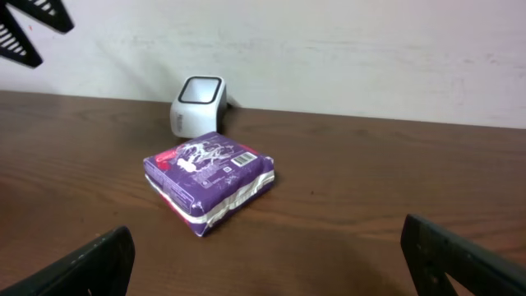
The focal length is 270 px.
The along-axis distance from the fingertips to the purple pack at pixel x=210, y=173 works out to 7.7 inches.
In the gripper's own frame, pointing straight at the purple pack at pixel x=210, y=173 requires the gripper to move down.
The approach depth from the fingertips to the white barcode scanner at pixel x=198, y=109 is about 15.0 inches.
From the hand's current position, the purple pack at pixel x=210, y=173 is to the left.
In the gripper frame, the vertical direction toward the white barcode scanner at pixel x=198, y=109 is down.
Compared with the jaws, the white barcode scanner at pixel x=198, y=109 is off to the left.
